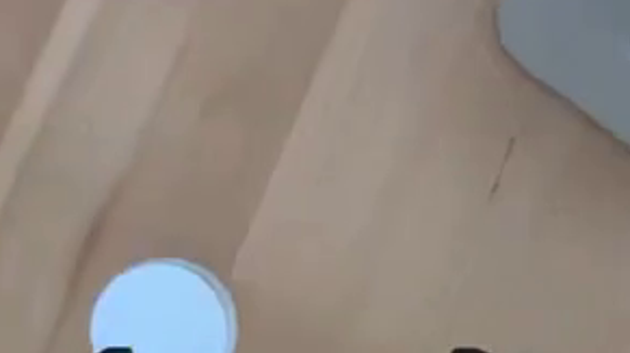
Can you measure the surface at (486, 334) to the surface at (453, 159)? In centimeters, please. No need to be exact. Answer in a sentence.
I'd say 6 cm.
Can you measure the surface at (241, 293) to the surface at (388, 172)? In centimeters, please. No need to be exact. Answer in a sentence.
I'd say 7 cm.
Can you measure the surface at (628, 302) to the surface at (146, 3)? In centimeters, please. No need to be exact. Answer in a sentence.
I'd say 20 cm.
